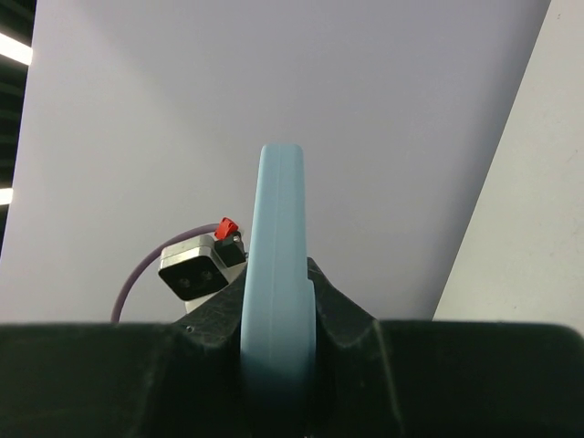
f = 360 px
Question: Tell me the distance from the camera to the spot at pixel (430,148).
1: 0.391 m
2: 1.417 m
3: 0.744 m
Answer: 3: 0.744 m

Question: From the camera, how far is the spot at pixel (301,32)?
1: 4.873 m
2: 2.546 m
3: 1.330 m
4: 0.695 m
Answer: 4: 0.695 m

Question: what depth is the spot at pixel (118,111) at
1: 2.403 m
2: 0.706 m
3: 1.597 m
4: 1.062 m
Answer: 2: 0.706 m

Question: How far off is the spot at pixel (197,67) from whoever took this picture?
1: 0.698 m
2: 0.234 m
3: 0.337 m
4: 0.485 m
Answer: 1: 0.698 m

